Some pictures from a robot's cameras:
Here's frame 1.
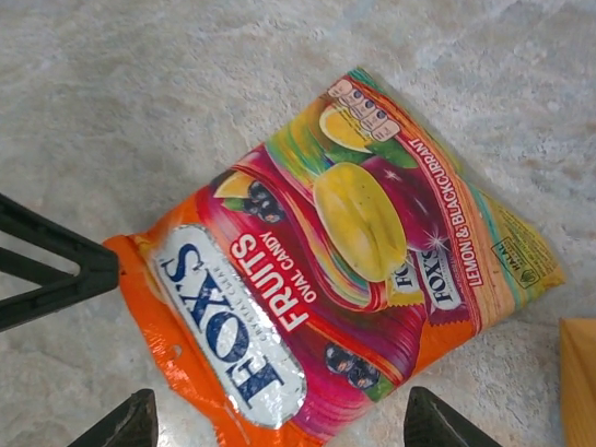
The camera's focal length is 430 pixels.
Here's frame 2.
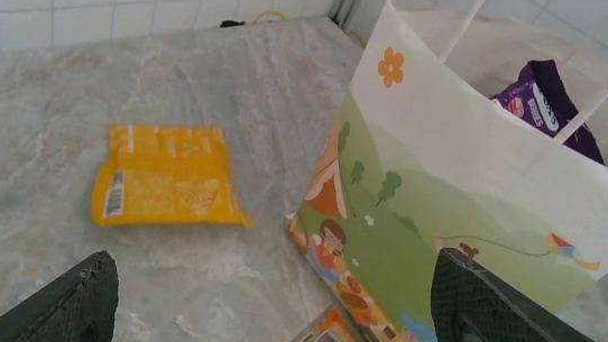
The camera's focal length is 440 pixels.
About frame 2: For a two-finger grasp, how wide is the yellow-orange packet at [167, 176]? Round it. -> 13 centimetres.
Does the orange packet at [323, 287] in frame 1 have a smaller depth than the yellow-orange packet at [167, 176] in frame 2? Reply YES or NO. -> YES.
